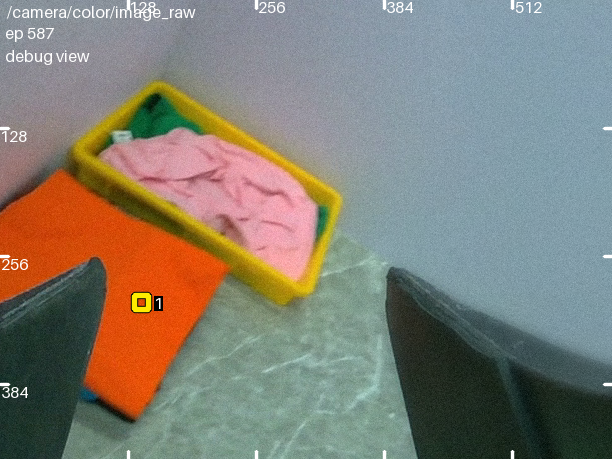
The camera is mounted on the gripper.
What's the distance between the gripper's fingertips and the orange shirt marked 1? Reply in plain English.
The orange shirt marked 1 is located 15.9 inches from the end effector's fingertips.

